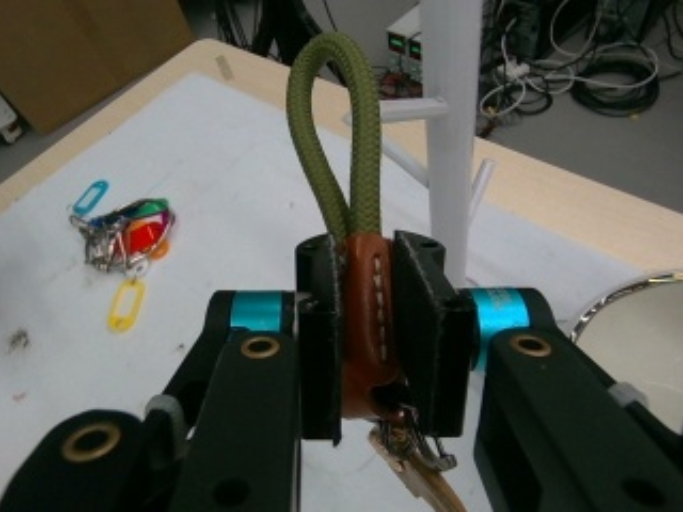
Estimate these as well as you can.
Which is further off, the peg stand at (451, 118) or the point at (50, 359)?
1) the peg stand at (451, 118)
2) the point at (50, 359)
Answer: 2)
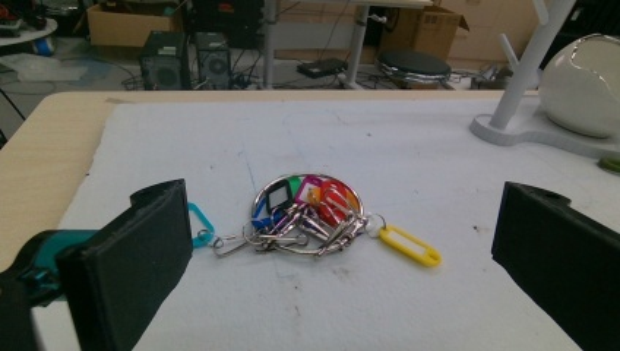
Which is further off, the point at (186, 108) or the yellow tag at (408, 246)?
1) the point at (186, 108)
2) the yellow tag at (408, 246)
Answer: 1)
